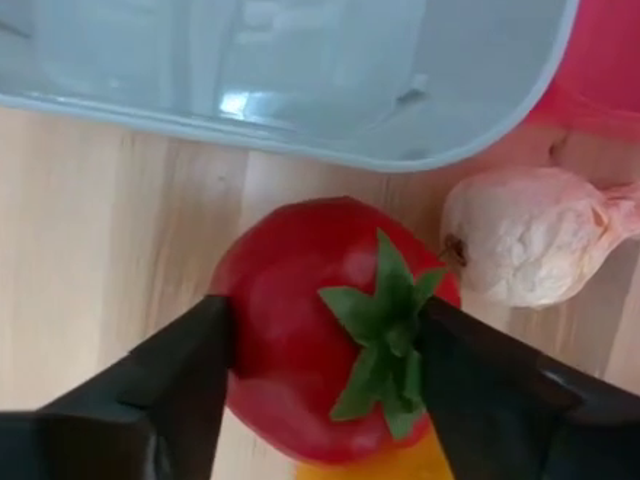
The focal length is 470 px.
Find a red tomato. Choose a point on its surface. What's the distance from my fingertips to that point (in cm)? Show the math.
Where the fingertips would meet: pixel (321, 320), depth ≈ 11.0 cm
Red tomato: pixel (307, 252), depth ≈ 9.9 cm
Forward = object depth − fingertip depth = 9.9 − 11.0 = -1.1 cm
Right of the fingertips ≈ -0.4 cm
Down from the fingertips ≈ -1.6 cm
Distance = √(forward² + right² + down²) = √((-1.1)² + (-0.4)² + (-1.6)²) = 2.0 cm
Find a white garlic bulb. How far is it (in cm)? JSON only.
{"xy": [533, 226], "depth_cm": 11.5}
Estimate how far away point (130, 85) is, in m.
0.146
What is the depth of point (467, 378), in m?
0.076
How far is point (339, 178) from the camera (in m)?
0.152
